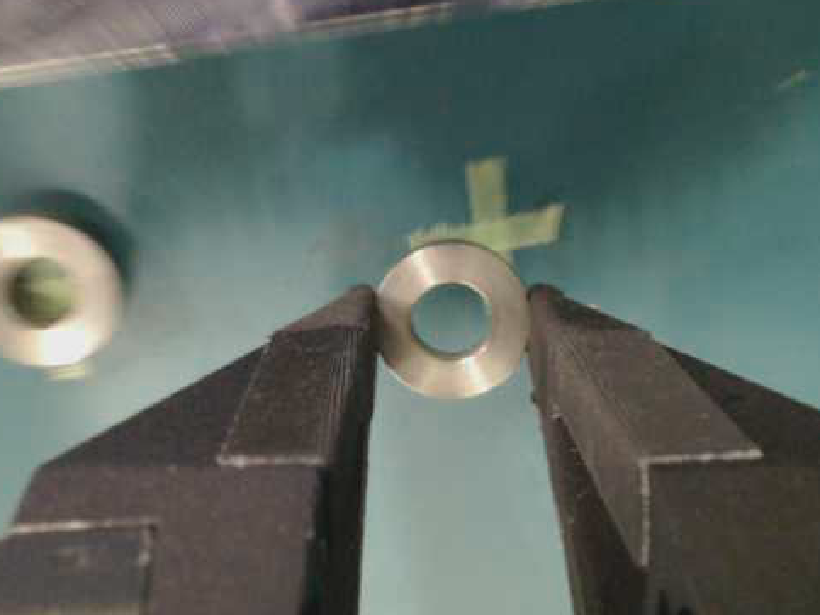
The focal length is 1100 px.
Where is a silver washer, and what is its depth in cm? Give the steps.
Location: (438, 374)
Edges: (448, 241), (459, 397)
Span in the image = sqrt((459 - 448)**2 + (397 - 241)**2) = 156 px
True span ~ 2.2 cm
Distance from the camera = focal length * true span / span in the image = 1100 * 2.2 / 156 = 15.5 cm
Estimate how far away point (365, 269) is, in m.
0.177
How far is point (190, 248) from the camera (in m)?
0.176
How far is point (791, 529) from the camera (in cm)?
8.0
